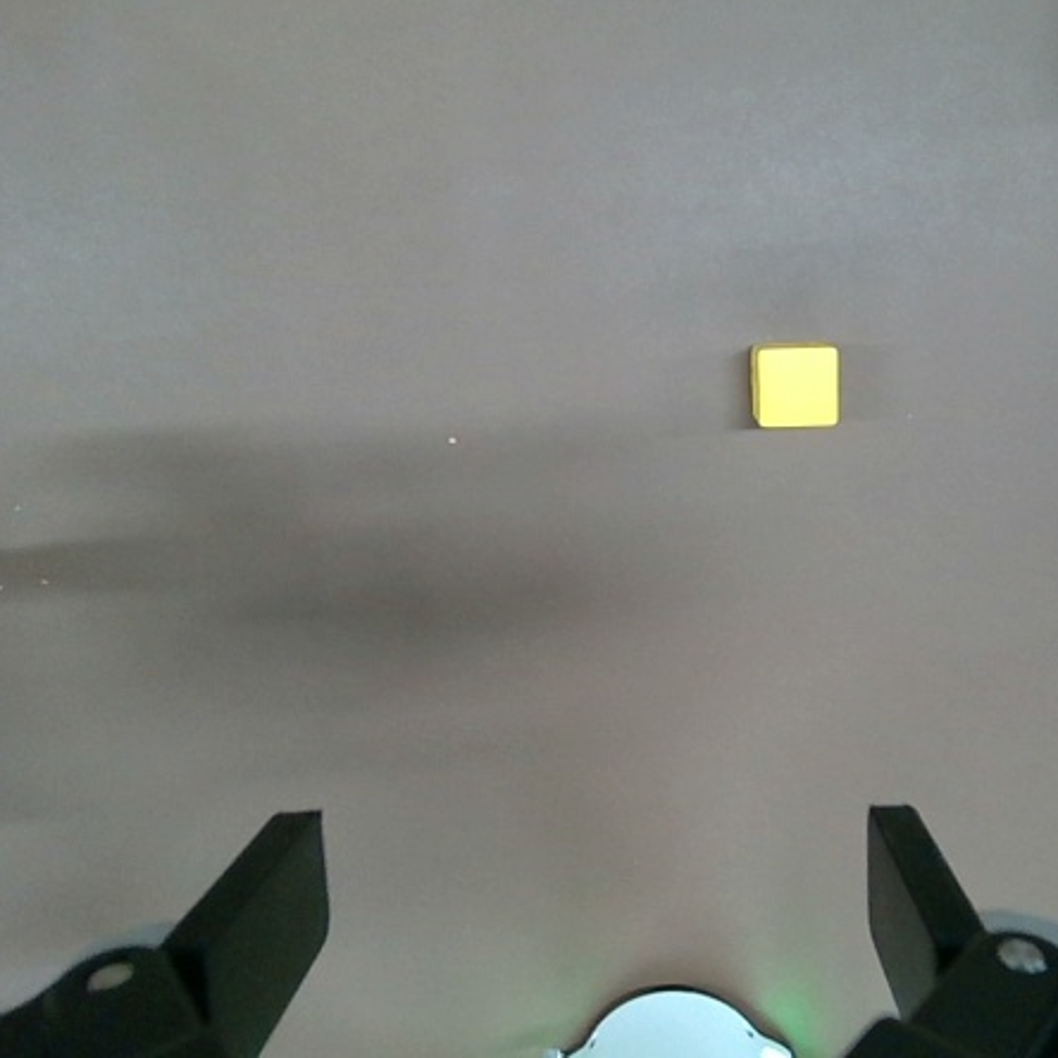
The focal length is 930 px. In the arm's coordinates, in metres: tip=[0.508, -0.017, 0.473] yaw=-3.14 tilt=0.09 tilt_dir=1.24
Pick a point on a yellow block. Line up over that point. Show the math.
Yellow block: pixel (792, 372)
Where the gripper would land: (656, 437)
Gap right in the picture ~ 0.086 m
Gap up in the picture ~ 0.046 m
Picture right, in the arm's axes = (cos(yaw), sin(yaw)) = (cos(-3.14), sin(-3.14)) = (-1.000, -0.002)
Picture up, in the arm's axes = (-sin(yaw), cos(yaw)) = (0.002, -1.000)
Move = gap right * picture right + gap up * picture up = 0.086 * (-1.000, -0.002) + 0.046 * (0.002, -1.000) = (-0.086, -0.046) m
New position = tip + move = (0.508, -0.017) + (-0.086, -0.046) = (0.422, -0.063) m
Distance to move = sqrt((-0.086)**2 + (-0.046)**2) = 0.098 m
Lined up to begin with (within 0.02 m)? 0.098 >= 0.02, so no
